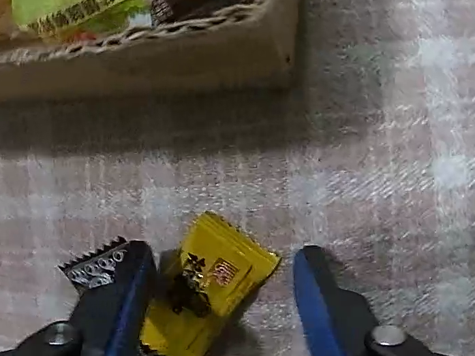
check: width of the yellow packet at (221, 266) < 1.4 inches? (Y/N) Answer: Y
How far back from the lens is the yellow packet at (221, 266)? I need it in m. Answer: In this image, the depth of the yellow packet at (221, 266) is roughly 0.123 meters.
